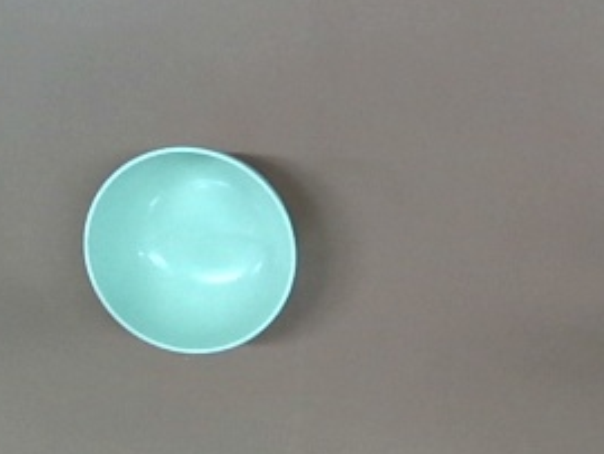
The estimated width of the green bowl is 0.134 m.
The green bowl has a depth from the camera of 0.598 m.
